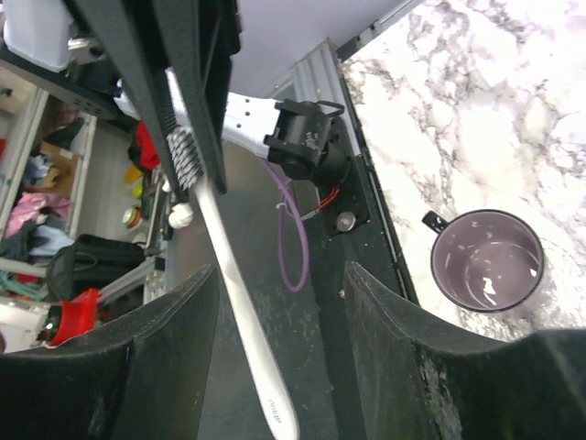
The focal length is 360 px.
<question>How big is the gap between the gripper tips and the toothbrush?</question>
<answer>around 4.5 cm</answer>
